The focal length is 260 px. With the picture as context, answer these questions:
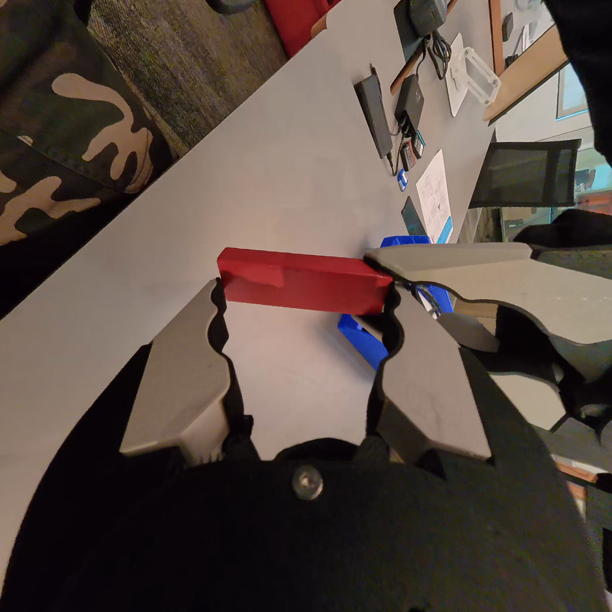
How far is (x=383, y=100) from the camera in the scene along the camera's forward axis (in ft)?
1.744

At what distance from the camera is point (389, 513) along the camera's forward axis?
46 millimetres

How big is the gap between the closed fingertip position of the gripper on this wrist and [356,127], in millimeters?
427

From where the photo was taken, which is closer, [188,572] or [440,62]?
[188,572]

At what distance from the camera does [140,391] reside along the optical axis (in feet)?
0.233

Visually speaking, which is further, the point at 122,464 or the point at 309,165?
the point at 309,165

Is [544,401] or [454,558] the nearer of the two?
[454,558]

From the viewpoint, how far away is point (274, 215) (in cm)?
33.1

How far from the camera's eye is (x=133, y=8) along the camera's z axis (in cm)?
77.6

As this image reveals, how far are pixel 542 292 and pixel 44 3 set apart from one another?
364mm

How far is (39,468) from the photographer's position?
19.0 cm

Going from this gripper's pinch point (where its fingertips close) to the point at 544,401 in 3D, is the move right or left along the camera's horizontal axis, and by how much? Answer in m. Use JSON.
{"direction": "right", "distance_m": 0.103}

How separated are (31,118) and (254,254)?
20.7cm

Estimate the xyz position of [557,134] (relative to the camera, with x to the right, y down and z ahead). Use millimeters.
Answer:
(3650, -2496, 3734)

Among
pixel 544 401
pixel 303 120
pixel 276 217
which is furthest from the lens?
pixel 303 120

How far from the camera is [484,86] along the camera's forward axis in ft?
2.779

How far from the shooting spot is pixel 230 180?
0.933 ft

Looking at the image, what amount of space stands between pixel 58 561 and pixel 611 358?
0.176 m

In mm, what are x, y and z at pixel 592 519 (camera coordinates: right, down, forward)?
(1246, 928, 1118)

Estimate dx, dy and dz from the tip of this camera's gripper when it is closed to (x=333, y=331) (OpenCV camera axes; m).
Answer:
(0.047, 0.059, 0.285)

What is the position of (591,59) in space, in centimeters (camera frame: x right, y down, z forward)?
(13.0, -11.2, 11.7)

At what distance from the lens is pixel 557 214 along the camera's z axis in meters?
3.835

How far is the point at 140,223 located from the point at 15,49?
0.404 feet

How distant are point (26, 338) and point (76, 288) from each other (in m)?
0.045

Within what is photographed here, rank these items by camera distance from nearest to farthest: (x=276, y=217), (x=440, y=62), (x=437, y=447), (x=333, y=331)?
(x=437, y=447) → (x=276, y=217) → (x=333, y=331) → (x=440, y=62)

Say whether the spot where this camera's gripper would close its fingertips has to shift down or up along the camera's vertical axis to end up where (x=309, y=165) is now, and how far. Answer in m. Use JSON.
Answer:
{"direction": "up", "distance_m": 0.188}

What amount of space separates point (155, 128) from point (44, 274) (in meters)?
0.185
